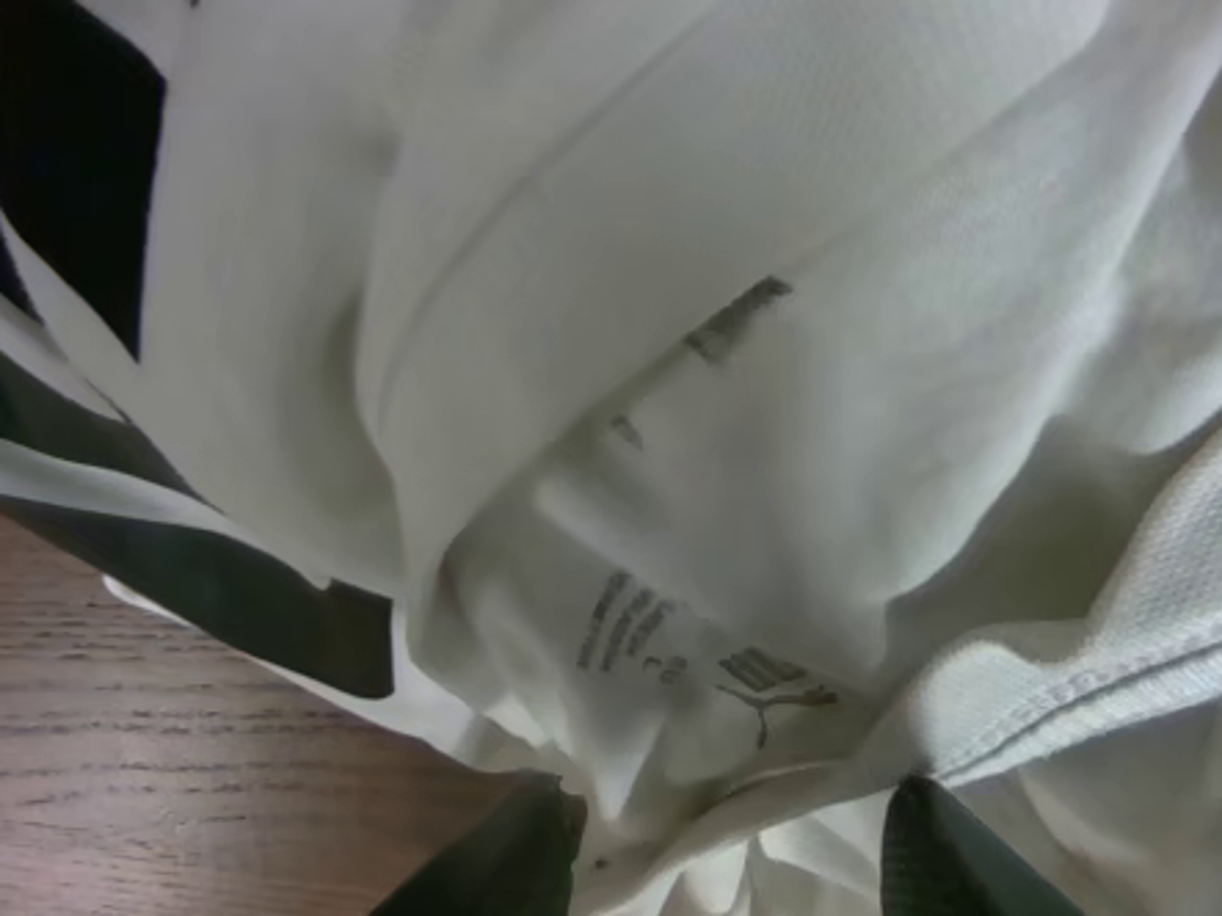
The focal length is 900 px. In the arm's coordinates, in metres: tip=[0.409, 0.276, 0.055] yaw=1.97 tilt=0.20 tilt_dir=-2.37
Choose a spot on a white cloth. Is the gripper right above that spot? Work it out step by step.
White cloth: at (1107, 473)
Spot straight below the gripper: (729, 764)
Gap right in the image ≈ 0.033 m
Gap up in the image ≈ 0.040 m
Image right, in the arm's axes = (cos(yaw), sin(yaw)) = (cos(1.97), sin(1.97)) = (-0.389, 0.921)
Image up, in the arm's axes = (-sin(yaw), cos(yaw)) = (-0.921, -0.389)
Move = gap right × image right + gap up × image up = 0.033 × (-0.389, 0.921) + 0.040 × (-0.921, -0.389) = (-0.050, 0.015) m
New position = tip + move = (0.409, 0.276) + (-0.050, 0.015) = (0.359, 0.291) m
Length of the move = √((-0.050)² + 0.015²) = 0.052 m
Lined up (within 0.02 m)? 0.052 ≥ 0.02, so no
